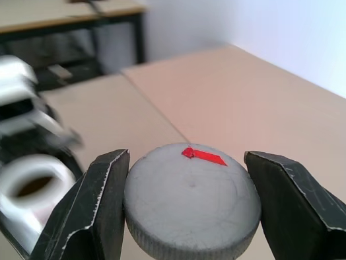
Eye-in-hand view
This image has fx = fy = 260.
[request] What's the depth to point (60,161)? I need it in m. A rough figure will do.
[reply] 0.20 metres
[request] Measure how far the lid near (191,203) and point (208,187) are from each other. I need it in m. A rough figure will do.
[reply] 0.01 metres
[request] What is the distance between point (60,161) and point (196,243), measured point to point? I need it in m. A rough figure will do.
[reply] 0.16 metres
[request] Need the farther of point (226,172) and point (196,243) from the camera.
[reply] point (226,172)
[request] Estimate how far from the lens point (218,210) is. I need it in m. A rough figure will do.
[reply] 0.08 metres
